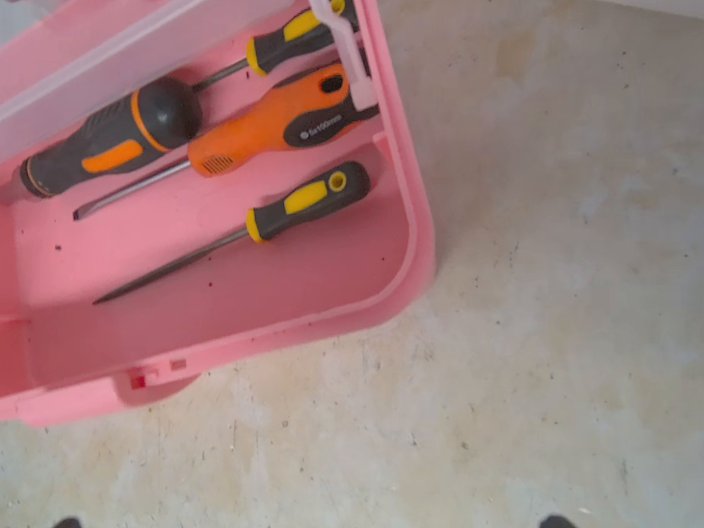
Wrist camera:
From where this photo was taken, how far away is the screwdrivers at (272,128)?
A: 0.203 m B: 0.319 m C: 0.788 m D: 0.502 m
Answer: A
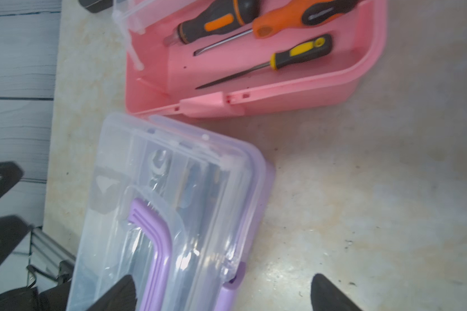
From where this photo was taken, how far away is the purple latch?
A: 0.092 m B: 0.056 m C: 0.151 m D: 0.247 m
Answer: C
